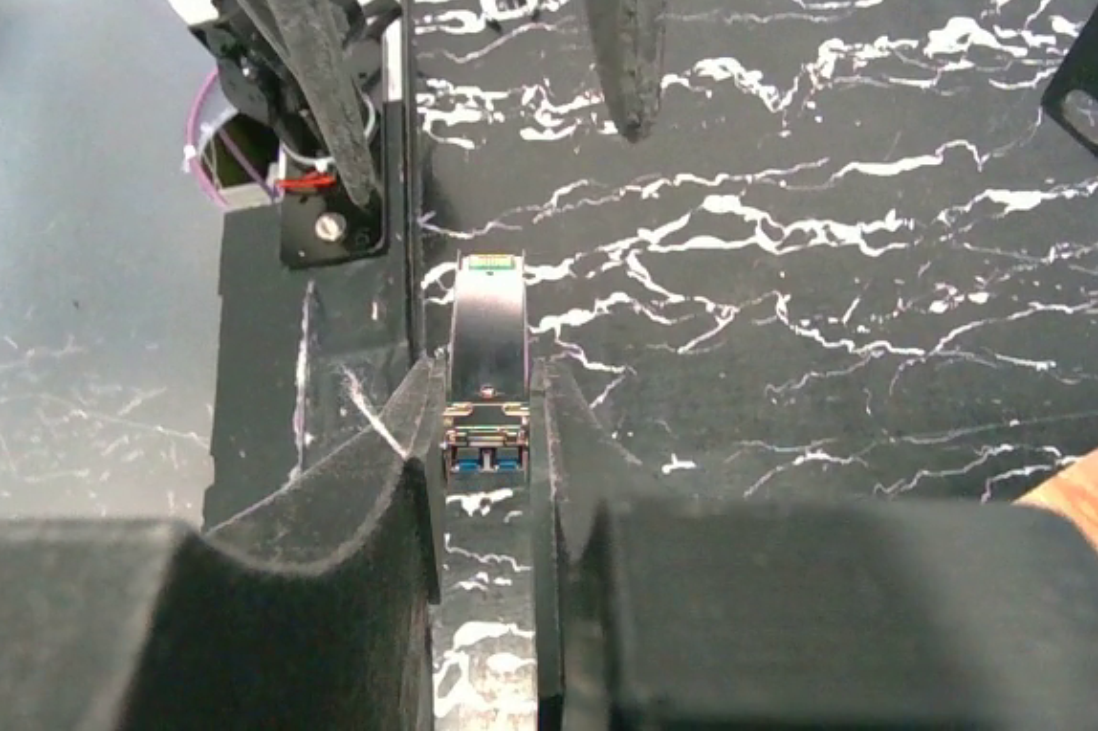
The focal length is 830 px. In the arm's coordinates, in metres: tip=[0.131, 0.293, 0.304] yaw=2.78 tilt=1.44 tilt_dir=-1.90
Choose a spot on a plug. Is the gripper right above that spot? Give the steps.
Plug: pixel (488, 314)
Where the gripper would land: (493, 378)
Gap right in the image: about 0.000 m
Gap up in the image: about 0.009 m
Image right, in the arm's axes = (cos(yaw), sin(yaw)) = (cos(2.78), sin(2.78)) = (-0.935, 0.354)
Image up, in the arm's axes = (-sin(yaw), cos(yaw)) = (-0.354, -0.935)
Move = gap right * image right + gap up * image up = 0.000 * (-0.935, 0.354) + 0.009 * (-0.354, -0.935) = (-0.003, -0.008) m
Goal = tip + move = (0.131, 0.293) + (-0.003, -0.008) = (0.128, 0.285) m
Length of the move = sqrt((-0.003)^2 + (-0.008)^2) = 0.009 m
Lined up (within 0.02 m)? 0.009 < 0.02, so yes
